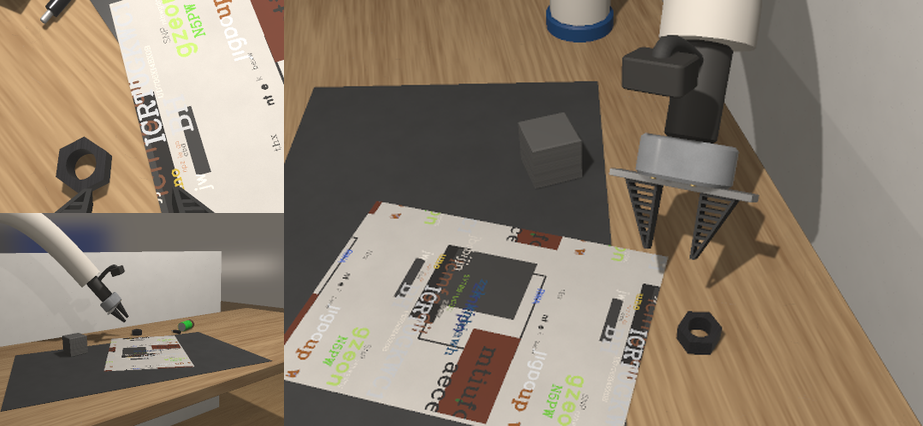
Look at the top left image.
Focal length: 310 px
The plug @ (x=59, y=1) vs the nut @ (x=71, y=160), which is nearer the lens? Tell me briefly.

The nut.

How far does pixel (x=33, y=53) lie from the point of view of this shot? Measure in m. Answer in a sentence.

It's 0.253 metres away.

How far off is pixel (x=50, y=126) from the plug @ (x=59, y=1)? Measure in m. Tell me briefly.

Close to 0.100 metres.

